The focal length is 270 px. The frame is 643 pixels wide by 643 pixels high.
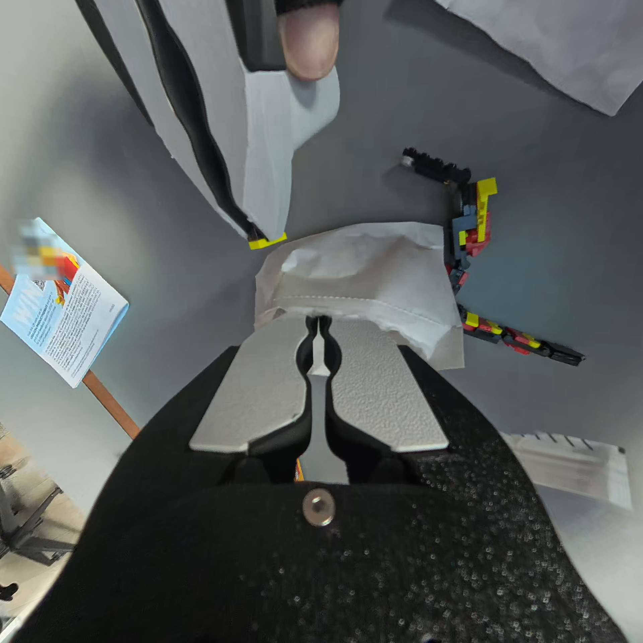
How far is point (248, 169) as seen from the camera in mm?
91

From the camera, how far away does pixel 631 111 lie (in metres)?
0.144

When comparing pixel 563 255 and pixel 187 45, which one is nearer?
pixel 187 45

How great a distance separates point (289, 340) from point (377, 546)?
2.57 inches

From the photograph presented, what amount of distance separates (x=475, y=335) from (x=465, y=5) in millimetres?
179

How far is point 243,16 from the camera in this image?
6.4cm

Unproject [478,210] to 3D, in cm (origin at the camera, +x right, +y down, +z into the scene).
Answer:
(8.8, -6.2, 15.1)

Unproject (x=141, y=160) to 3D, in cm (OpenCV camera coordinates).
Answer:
(-13.7, -12.2, 20.5)

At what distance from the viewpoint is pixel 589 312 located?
17.4 centimetres

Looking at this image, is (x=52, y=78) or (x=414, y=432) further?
(x=52, y=78)

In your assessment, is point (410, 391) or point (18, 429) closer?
point (410, 391)

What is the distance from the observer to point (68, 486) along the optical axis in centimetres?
33.6

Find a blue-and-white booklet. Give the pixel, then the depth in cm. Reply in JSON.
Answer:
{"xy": [62, 302], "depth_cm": 25.3}

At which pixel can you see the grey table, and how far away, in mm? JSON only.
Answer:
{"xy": [348, 156], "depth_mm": 177}

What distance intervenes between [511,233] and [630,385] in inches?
5.21

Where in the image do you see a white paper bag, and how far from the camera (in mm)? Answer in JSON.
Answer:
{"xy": [358, 278], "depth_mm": 130}

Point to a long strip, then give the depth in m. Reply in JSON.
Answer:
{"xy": [515, 339], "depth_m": 0.174}

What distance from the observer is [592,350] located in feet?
0.591

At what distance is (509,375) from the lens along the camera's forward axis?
0.641 ft

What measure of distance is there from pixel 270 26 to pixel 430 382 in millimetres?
106

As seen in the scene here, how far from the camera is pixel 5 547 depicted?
4.390 feet
